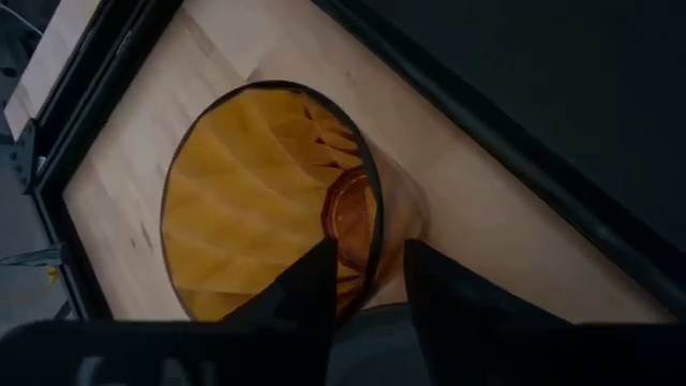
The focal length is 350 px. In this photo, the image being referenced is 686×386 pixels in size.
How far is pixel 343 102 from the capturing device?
0.730ft

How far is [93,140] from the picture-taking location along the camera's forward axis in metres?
0.346

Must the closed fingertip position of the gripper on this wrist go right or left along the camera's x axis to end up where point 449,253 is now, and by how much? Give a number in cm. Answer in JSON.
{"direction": "right", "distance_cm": 4.6}

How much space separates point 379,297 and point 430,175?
0.076m

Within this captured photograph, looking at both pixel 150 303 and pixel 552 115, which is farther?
pixel 150 303

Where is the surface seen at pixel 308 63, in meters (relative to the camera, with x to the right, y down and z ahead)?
(-0.026, -0.090, 0.237)

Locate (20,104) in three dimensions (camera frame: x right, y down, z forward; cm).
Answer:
(-39.4, -11.1, 41.7)

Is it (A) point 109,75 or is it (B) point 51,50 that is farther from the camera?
(B) point 51,50

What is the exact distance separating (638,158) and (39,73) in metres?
0.562

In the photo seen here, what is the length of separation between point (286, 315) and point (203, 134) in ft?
0.302

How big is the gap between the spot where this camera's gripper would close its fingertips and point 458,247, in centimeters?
9.2

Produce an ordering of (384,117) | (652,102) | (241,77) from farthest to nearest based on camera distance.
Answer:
(241,77), (384,117), (652,102)

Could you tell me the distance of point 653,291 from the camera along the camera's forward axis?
0.142 m

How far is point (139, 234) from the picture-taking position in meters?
0.304

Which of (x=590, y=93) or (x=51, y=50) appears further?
(x=51, y=50)

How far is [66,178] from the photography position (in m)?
0.359

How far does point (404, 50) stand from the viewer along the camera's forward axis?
0.193m

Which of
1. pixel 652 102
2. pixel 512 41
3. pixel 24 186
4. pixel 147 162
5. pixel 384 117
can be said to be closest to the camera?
pixel 652 102

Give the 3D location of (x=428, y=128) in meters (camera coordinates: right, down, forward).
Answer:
(0.047, -0.039, 0.197)

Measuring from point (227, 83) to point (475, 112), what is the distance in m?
0.189

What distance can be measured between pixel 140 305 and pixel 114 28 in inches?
9.97

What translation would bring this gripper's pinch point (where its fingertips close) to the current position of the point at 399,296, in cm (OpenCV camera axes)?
(2.0, 3.8, 8.8)

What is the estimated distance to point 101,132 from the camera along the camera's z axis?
343mm

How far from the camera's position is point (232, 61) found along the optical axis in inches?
10.58

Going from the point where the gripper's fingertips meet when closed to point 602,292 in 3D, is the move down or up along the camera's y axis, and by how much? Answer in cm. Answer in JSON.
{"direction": "down", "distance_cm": 2.5}

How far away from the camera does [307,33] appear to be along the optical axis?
0.239 metres

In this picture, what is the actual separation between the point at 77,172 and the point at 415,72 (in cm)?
36.1
